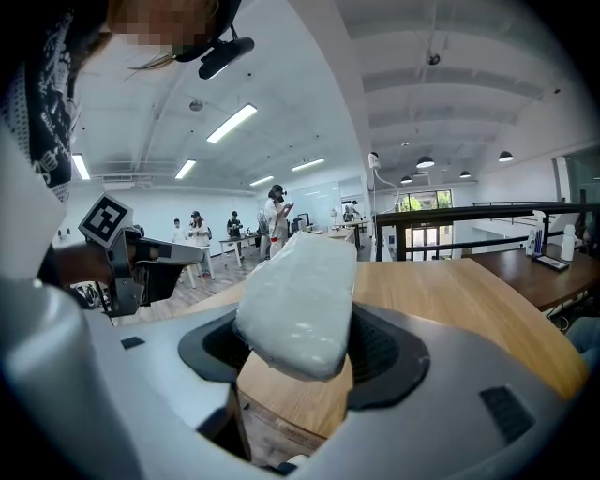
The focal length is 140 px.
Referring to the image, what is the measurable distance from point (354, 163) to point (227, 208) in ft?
17.363

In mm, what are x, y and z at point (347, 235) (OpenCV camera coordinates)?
(613, -10, 1810)

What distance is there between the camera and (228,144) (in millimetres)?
3638

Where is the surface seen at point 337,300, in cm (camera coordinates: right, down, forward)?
(1.8, 3.2, 6.7)

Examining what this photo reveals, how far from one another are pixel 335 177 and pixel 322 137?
5.078 feet

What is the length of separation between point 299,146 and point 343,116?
1.882 m

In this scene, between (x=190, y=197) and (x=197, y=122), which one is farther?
(x=190, y=197)

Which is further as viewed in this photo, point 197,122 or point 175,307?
point 197,122

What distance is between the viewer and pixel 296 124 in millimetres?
3339

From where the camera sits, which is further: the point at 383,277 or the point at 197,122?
the point at 197,122

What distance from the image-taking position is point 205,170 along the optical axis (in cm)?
471.2

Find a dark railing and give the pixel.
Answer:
(469, 214)

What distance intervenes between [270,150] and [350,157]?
2908 millimetres

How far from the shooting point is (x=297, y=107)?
267.6cm

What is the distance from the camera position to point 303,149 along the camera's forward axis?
15.499ft

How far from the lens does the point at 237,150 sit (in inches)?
160.96

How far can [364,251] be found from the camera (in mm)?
3314

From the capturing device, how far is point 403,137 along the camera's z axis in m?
3.382
